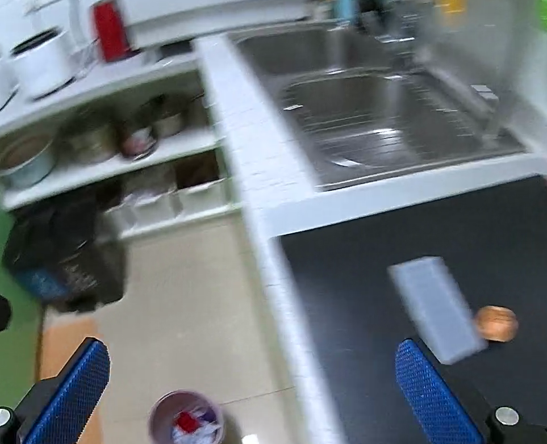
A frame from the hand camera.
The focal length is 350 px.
(1) How much distance separates the camera from point (268, 432) in cm? A rough figure will do.
Solution: 93
(2) Is the camera closer to point (538, 259) than to the small lilac bin at (186, 435)?
Solution: Yes
(3) Estimate the distance from the camera to point (522, 386). Measure in cm. A rough figure will do.
Solution: 24
(4) As seen in the photo, which lies farther from the camera: point (199, 91) or point (461, 399)?
Solution: point (199, 91)
(5) In the actual world, the small lilac bin at (186, 435) is how far from point (522, 386) in cm? A rough figure will do.
Solution: 93
(6) Can you tell if point (193, 180) is more than 300 cm away from the camera?
Solution: No
